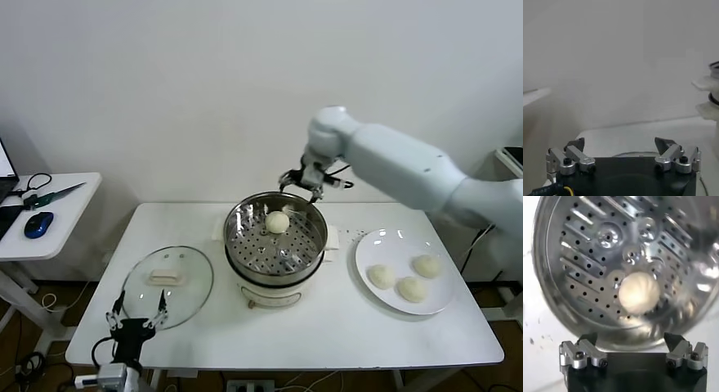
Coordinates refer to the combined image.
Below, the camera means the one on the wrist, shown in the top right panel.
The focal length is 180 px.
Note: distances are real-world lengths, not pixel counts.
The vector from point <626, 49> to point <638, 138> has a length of 0.33 m.
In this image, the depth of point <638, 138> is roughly 0.59 m.
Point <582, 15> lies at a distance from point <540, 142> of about 0.58 m.
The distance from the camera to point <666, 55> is 0.66 m.
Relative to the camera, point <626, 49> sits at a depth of 0.66 m.
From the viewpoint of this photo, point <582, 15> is 0.65 m away.
